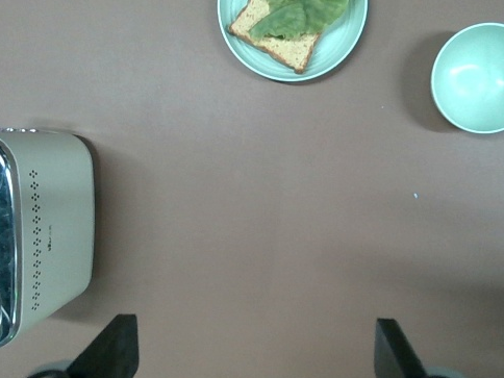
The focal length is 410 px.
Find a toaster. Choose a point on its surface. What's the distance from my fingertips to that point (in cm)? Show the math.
Where the fingertips would meet: at (257, 340), depth ~ 16.4 cm
Toaster: at (19, 182), depth ~ 43.4 cm
Ahead = object depth - fingertip depth = 43.4 - 16.4 = 27.0 cm
Right of the fingertips ~ -27.5 cm
Down from the fingertips ~ -6.8 cm
Total distance = sqrt(ahead**2 + right**2 + down**2) = sqrt(27.0**2 + (-27.5)**2 + (-6.8)**2) = 39.1 cm
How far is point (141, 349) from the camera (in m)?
0.628
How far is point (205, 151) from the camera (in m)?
0.586
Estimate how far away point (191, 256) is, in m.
0.606
